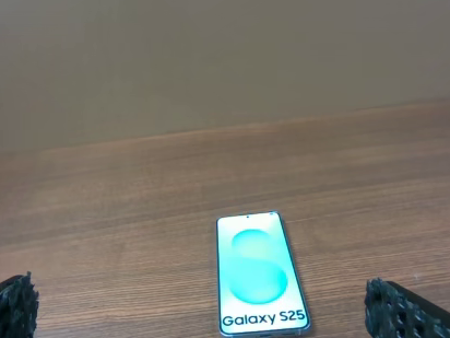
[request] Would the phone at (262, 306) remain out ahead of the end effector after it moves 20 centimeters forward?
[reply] no
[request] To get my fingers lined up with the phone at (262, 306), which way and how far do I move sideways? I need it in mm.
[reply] 44 to the right
